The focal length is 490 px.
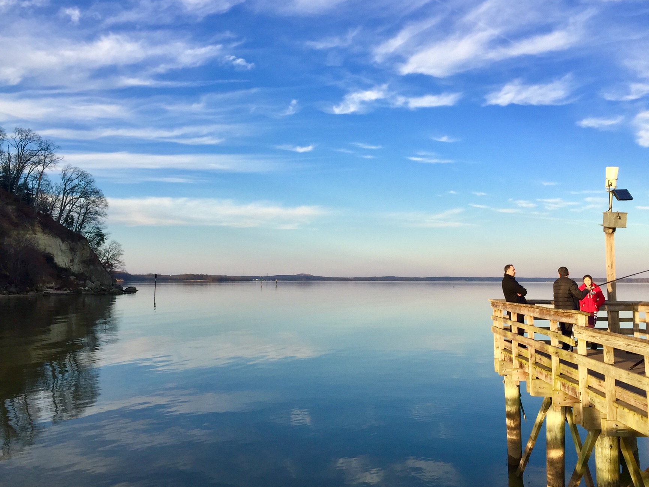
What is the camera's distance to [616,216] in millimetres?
11784

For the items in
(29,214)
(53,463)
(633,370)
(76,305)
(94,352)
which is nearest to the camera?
(633,370)

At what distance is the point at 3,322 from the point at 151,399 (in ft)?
87.9

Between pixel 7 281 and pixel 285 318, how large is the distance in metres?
48.0

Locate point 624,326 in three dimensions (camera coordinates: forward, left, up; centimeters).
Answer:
(3939, -2456, -675)

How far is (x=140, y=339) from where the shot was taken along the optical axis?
102 ft

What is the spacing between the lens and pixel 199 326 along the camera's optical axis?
4000 centimetres

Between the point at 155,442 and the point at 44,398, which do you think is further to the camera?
the point at 44,398

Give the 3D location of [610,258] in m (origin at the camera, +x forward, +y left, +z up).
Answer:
(11.97, -7.12, -0.38)

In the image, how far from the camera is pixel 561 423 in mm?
8855

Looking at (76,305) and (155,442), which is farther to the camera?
(76,305)

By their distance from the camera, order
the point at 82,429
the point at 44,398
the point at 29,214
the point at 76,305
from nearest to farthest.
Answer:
the point at 82,429
the point at 44,398
the point at 76,305
the point at 29,214

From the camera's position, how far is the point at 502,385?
60.6 ft

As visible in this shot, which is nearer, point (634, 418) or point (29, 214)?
point (634, 418)

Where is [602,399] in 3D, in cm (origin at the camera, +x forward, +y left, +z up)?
(655, -376, -211)

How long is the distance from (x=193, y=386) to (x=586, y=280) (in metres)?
13.7

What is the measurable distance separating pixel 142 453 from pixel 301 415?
4.93 metres

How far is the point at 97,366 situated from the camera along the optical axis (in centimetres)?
2146

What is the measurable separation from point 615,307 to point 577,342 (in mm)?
4250

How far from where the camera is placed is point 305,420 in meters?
14.2

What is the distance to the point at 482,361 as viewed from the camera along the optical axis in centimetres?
2347

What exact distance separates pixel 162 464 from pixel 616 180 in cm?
1278

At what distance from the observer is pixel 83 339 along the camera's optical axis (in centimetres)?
2972
